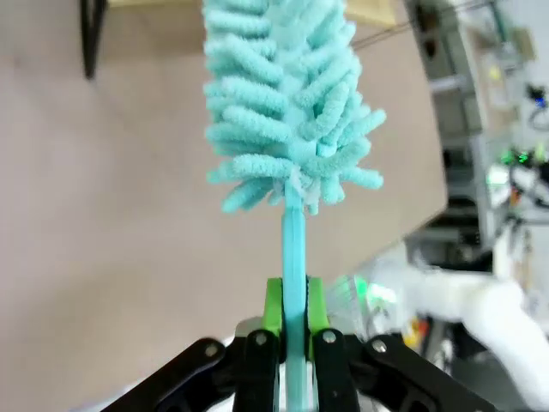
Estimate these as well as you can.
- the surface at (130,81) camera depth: 13.6 inches
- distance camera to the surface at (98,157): 13.0 inches
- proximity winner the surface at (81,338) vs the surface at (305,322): The surface at (305,322)
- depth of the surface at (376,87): 24.6 inches
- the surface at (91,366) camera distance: 12.5 inches
